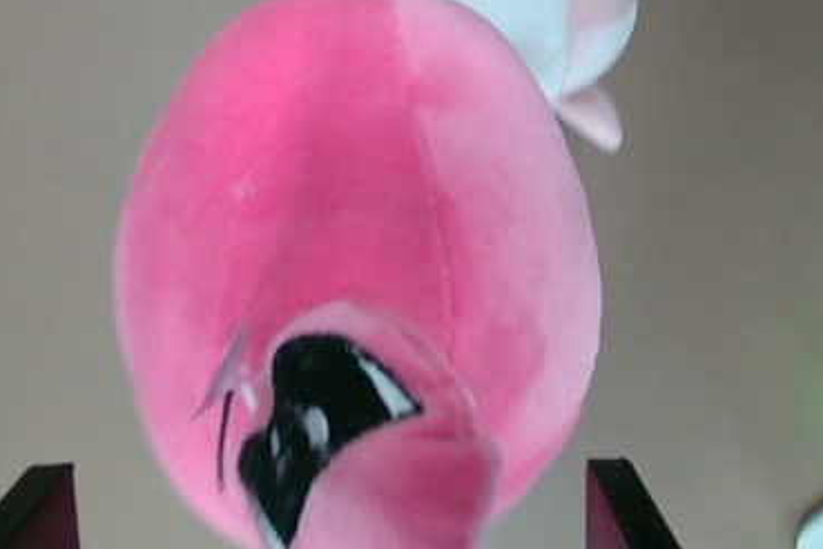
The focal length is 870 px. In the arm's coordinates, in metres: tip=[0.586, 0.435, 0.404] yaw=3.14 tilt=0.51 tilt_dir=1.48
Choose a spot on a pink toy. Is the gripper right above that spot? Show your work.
Pink toy: pixel (362, 284)
Where the gripper would land: (332, 474)
Error right in the image ≈ 0.005 m
Error up in the image ≈ 0.028 m
Image right, in the arm's axes = (cos(yaw), sin(yaw)) = (cos(3.14), sin(3.14)) = (-1.000, 0.002)
Image up, in the arm's axes = (-sin(yaw), cos(yaw)) = (-0.002, -1.000)
Move = error right × image right + error up × image up = 0.005 × (-1.000, 0.002) + 0.028 × (-0.002, -1.000) = (-0.005, -0.028) m
Target = tip + move = (0.586, 0.435) + (-0.005, -0.028) = (0.581, 0.407) m
Length of the move = √((-0.005)² + (-0.028)²) = 0.028 m
Lined up (within 0.02 m)? 0.028 ≥ 0.02, so no
